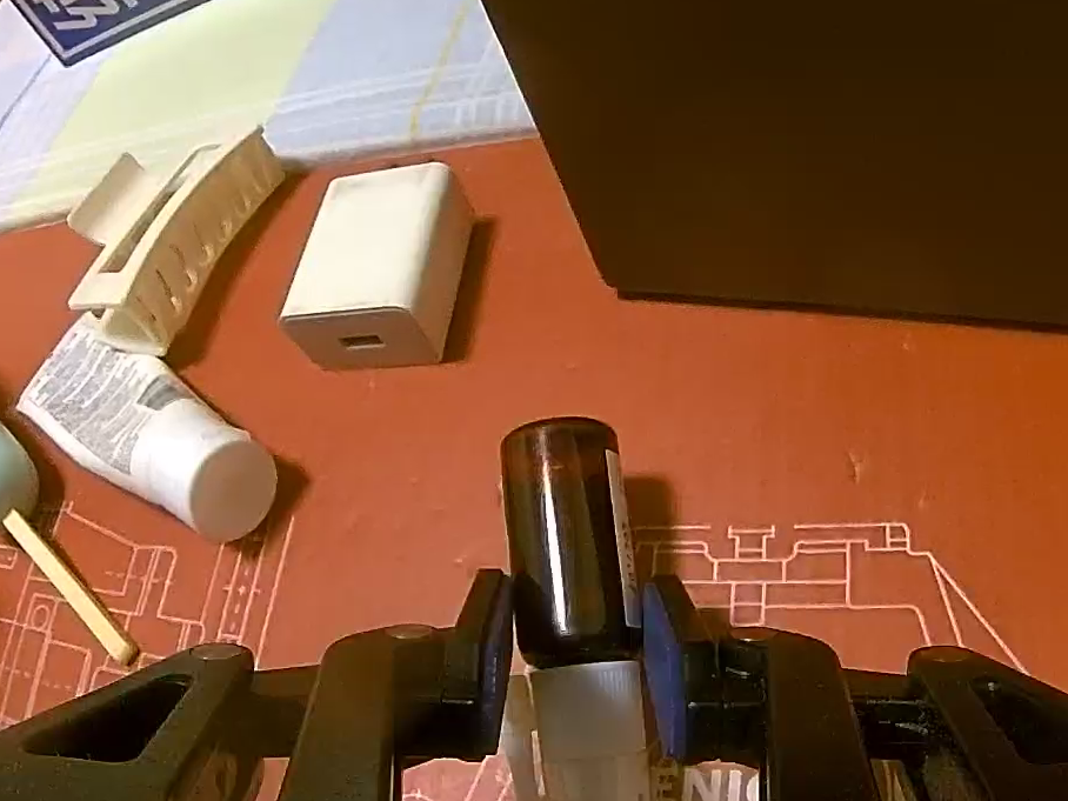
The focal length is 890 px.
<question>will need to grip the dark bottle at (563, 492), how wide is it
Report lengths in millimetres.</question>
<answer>About 19 mm.</answer>
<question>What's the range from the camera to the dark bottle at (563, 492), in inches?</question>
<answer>About 5.6 in.</answer>
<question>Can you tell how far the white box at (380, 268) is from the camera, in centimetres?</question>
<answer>About 22.1 cm.</answer>
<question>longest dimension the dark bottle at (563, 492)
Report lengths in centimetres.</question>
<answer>About 4.0 cm.</answer>
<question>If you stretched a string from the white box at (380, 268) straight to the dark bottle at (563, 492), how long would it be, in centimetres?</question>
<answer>About 10.4 cm.</answer>
